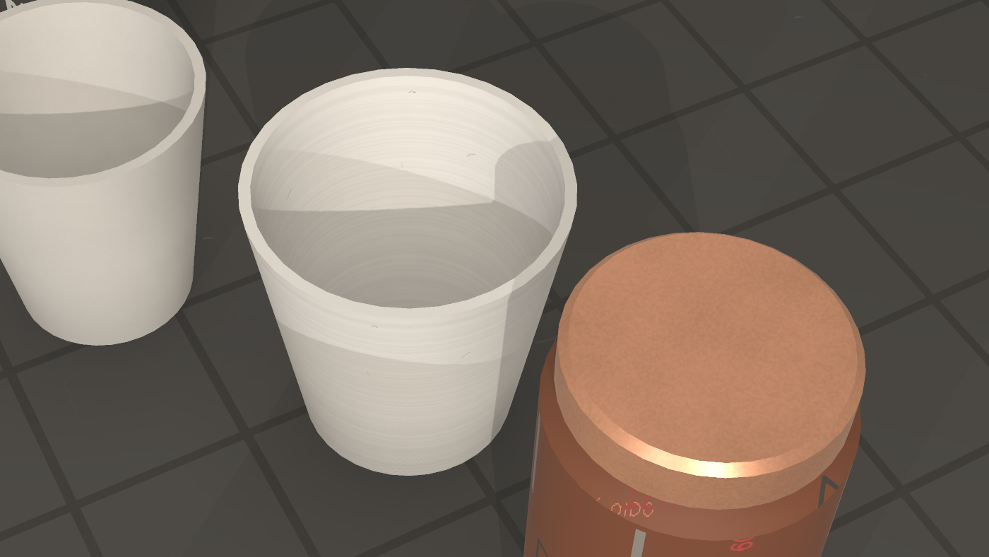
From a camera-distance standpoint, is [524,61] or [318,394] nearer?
[318,394]

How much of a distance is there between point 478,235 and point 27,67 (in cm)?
13.5

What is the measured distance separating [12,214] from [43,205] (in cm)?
1.2

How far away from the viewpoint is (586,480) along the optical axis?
13.69 inches

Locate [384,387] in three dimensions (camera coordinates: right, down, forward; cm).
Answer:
(-2.7, 2.7, 44.2)

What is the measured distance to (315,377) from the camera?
0.46m

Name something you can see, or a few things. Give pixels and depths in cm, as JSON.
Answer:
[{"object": "cup", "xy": [407, 235], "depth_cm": 50.1}]

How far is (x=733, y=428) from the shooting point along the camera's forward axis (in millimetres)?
334

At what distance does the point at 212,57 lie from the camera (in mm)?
589

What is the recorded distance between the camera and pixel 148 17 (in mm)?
484

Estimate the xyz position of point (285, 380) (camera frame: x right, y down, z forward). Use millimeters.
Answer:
(-60, 29, 506)

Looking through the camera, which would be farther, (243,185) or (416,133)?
(416,133)

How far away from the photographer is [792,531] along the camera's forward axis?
347 mm

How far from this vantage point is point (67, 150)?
0.52m

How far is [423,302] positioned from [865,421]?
0.431ft

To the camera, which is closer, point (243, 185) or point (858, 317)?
point (243, 185)

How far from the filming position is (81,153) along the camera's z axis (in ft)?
1.71

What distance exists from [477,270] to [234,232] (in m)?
0.09
